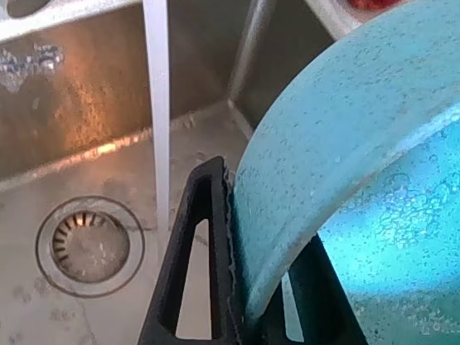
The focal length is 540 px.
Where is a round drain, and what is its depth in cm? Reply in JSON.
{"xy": [89, 242], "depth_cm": 58.8}
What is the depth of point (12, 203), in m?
0.60
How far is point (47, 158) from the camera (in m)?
0.61
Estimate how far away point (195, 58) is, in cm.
58.3
